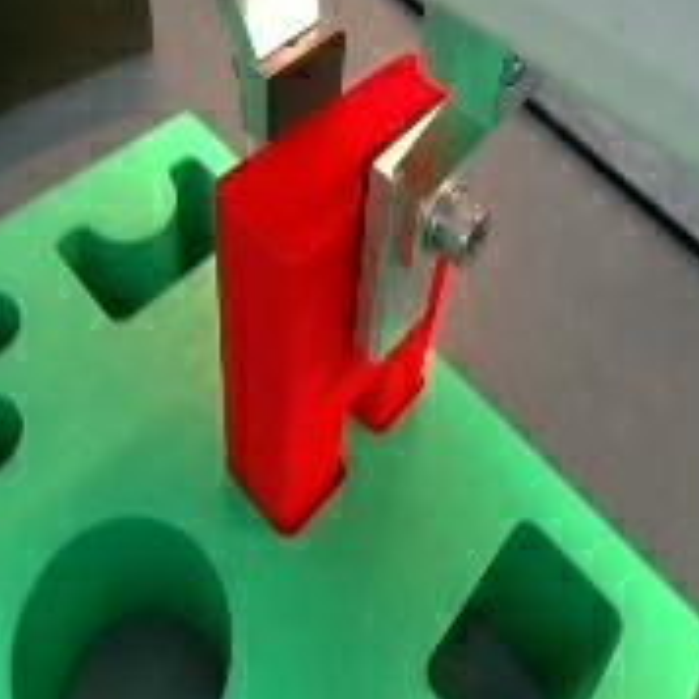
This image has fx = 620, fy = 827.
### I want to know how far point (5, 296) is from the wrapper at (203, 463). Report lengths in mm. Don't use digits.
Wrapper not found

